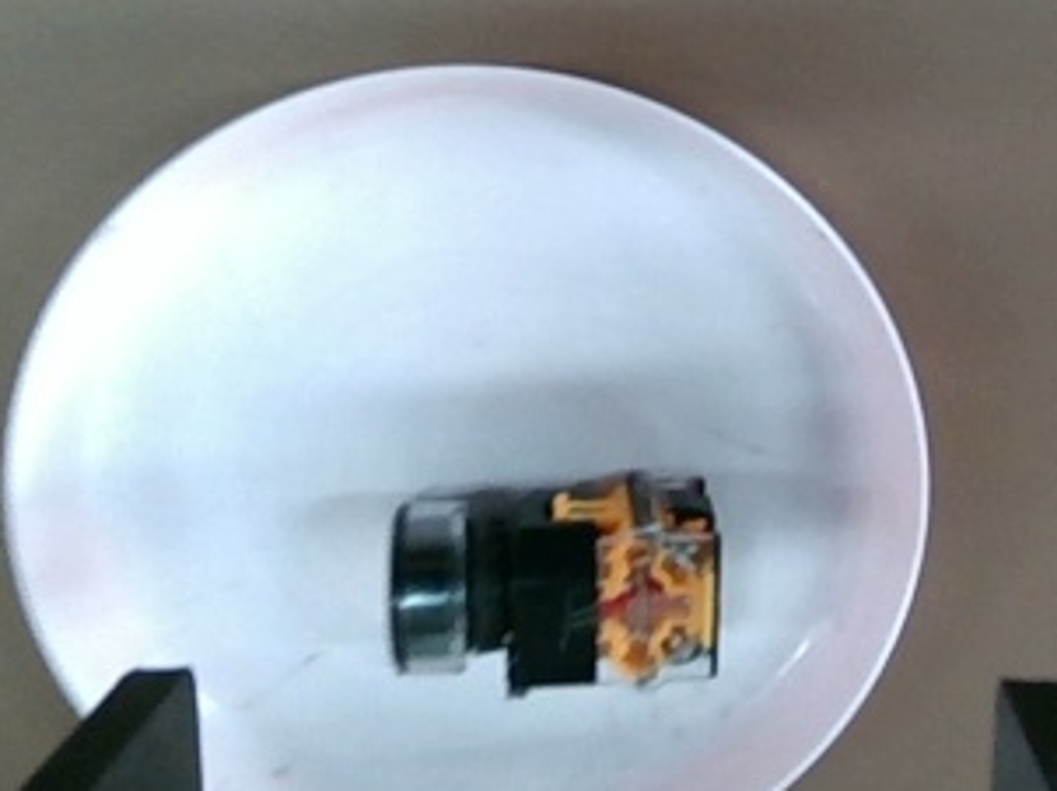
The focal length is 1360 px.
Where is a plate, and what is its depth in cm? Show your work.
Location: (446, 250)
Opposite edges: (1, 484), (929, 484)
Span in the image = 929 - 1 = 928 px
Physical span ≈ 18.4 cm
Depth = focal length * physical span / span in the image = 1360 * 18.4 / 928 = 27.0 cm
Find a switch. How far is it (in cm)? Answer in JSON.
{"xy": [565, 586], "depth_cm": 26.6}
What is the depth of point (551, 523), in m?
0.272
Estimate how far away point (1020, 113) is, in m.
0.282
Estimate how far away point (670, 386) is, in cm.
28.7
